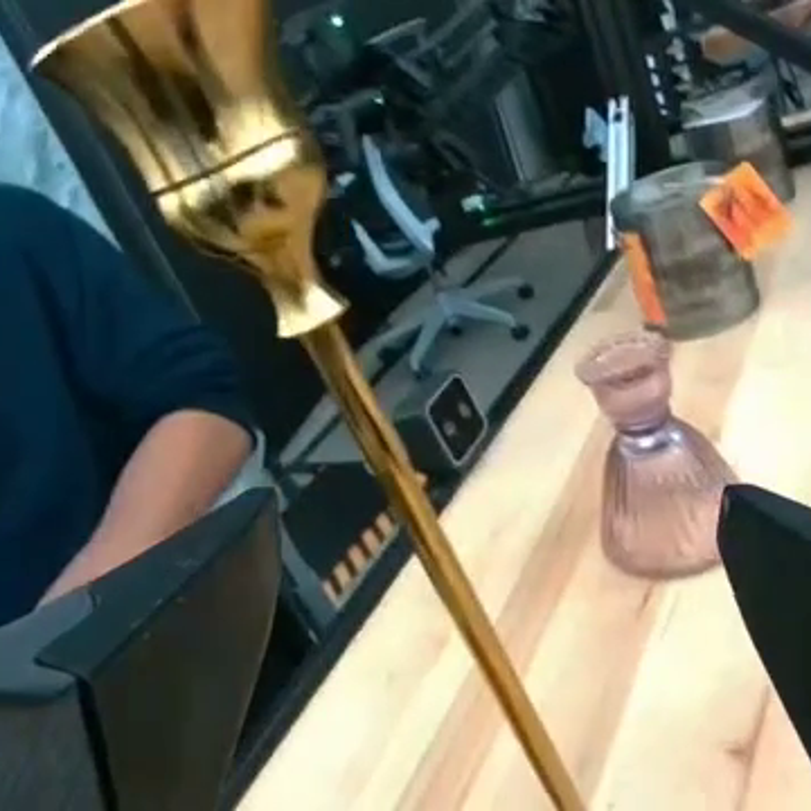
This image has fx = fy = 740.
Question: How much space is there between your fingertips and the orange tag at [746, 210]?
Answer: roughly 15.2 in

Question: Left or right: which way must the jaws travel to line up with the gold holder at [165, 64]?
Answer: Left, that's it.

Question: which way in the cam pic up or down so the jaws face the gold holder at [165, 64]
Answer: Move the hand up.

